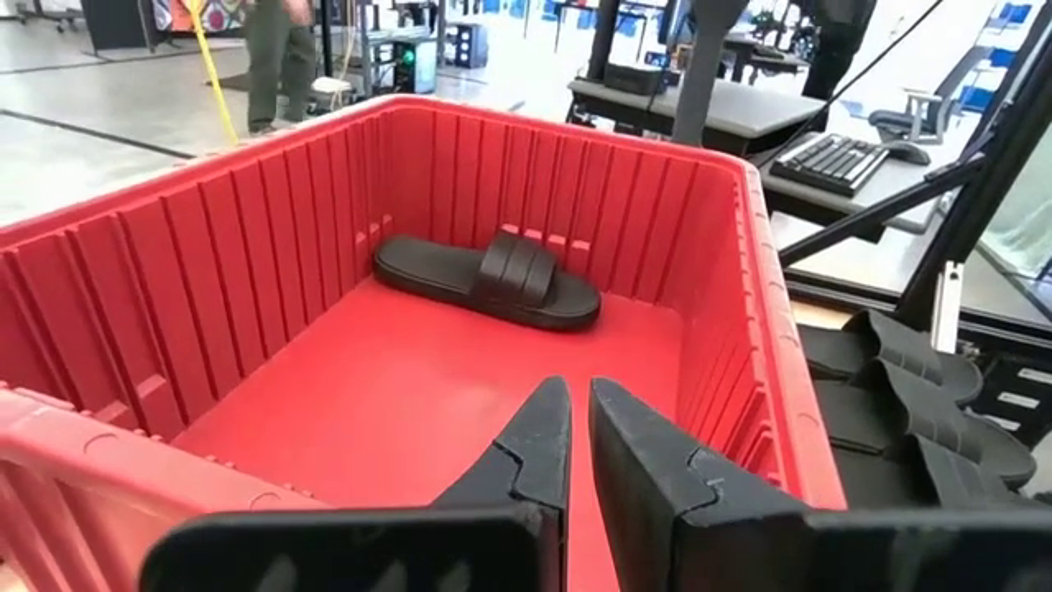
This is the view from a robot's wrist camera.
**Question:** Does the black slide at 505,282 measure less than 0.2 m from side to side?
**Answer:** yes

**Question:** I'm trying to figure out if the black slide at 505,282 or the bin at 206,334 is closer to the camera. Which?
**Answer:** the bin

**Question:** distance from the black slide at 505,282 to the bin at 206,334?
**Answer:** 0.298 m

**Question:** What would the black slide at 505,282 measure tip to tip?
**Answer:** 0.275 m

